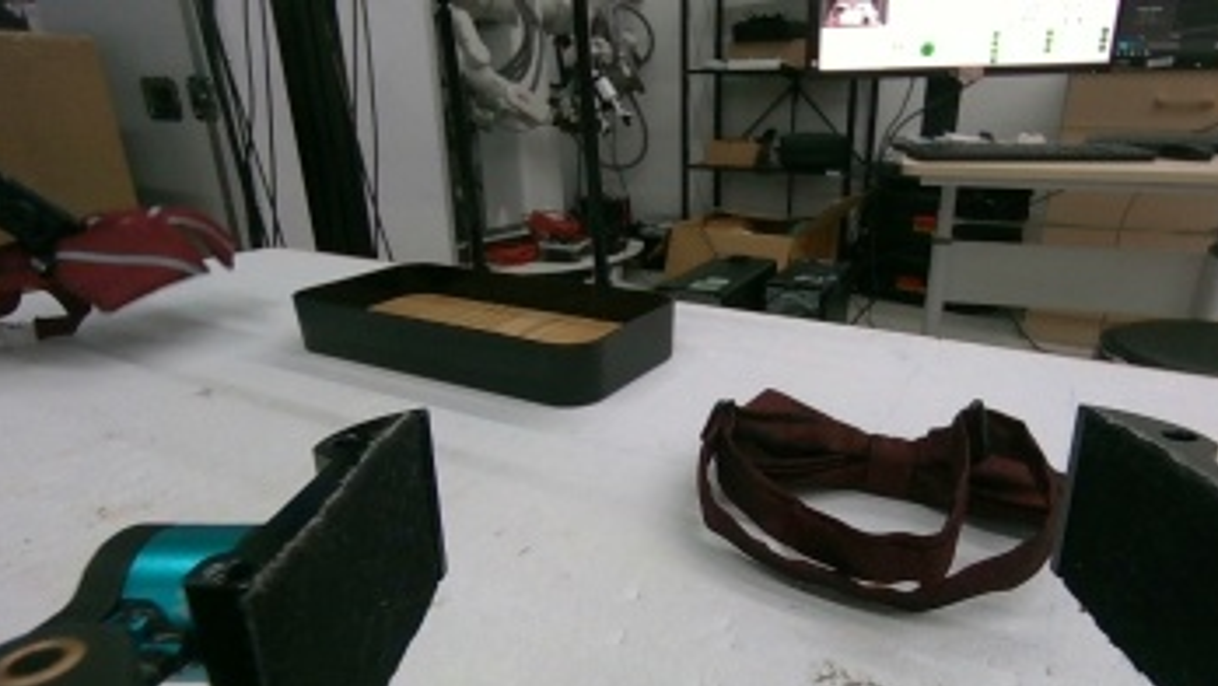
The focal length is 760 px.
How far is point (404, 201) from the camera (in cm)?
228.0
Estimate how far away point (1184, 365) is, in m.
1.034
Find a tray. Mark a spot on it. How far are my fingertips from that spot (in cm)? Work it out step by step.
Where the fingertips would meet: pixel (728, 463), depth ~ 11.2 cm
Tray: pixel (537, 341), depth ~ 33.6 cm
Ahead = object depth - fingertip depth = 33.6 - 11.2 = 22.4 cm
Right of the fingertips ~ -6.7 cm
Down from the fingertips ~ -4.1 cm
Distance = sqrt(ahead**2 + right**2 + down**2) = sqrt(22.4**2 + (-6.7)**2 + (-4.1)**2) = 23.7 cm
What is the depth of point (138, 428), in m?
0.327
